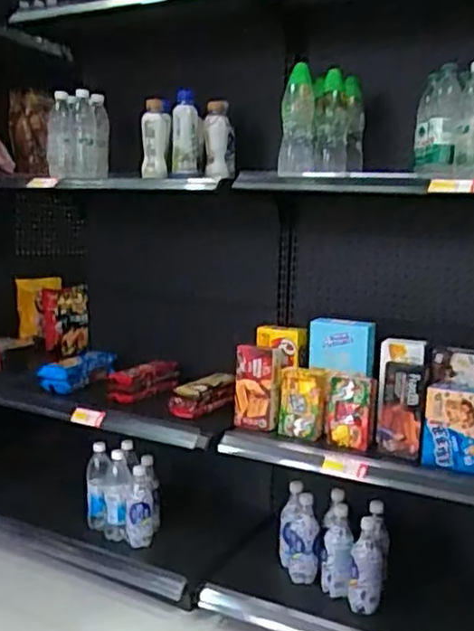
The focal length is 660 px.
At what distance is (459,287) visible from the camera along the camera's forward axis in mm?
1508

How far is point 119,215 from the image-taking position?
1.599 meters

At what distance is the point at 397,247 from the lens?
1.519 meters

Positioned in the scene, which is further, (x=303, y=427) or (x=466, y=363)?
(x=303, y=427)

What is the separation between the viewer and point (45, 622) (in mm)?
1412

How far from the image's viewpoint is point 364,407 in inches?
53.35

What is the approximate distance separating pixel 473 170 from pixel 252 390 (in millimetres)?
644

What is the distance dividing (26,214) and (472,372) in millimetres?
1167

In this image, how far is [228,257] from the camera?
5.299 ft

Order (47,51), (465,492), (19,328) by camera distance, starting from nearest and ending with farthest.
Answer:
(465,492)
(47,51)
(19,328)

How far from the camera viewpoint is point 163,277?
1.755 m

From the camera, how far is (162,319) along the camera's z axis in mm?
1880

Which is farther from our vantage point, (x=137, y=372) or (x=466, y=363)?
(x=137, y=372)

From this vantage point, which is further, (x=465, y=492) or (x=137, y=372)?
(x=137, y=372)

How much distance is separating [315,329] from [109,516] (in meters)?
0.663

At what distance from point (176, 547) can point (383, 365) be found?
66.3 centimetres

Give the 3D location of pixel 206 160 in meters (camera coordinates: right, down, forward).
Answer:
(-0.069, -0.358, 1.549)

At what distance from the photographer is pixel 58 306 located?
2.105 m

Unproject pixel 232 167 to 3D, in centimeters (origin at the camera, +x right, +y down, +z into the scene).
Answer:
(-1.1, -35.1, 159.1)

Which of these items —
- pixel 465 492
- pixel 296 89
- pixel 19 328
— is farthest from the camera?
pixel 19 328

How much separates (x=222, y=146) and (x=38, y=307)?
0.945 meters

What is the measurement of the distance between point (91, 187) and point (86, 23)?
1.185 ft

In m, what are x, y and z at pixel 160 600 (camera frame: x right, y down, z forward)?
(-0.168, 0.629, 1.460)
